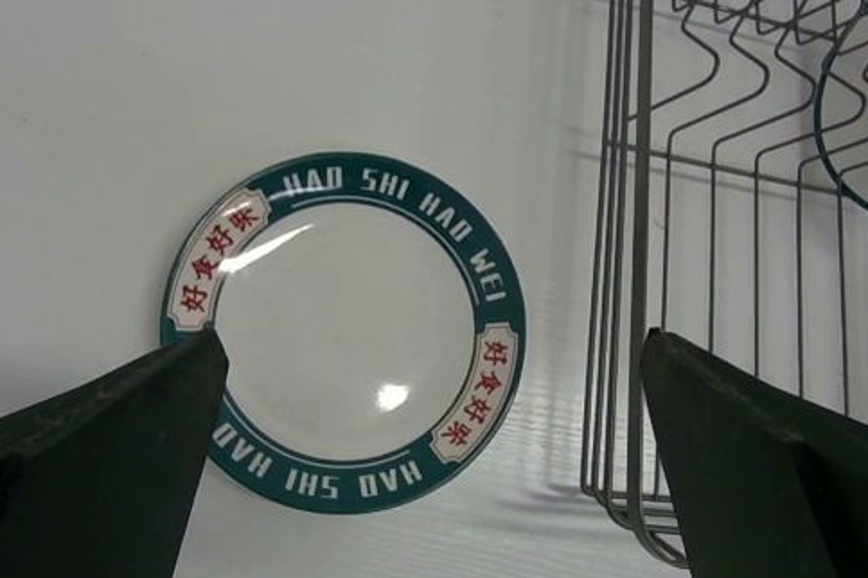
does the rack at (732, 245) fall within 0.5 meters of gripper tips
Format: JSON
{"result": true}
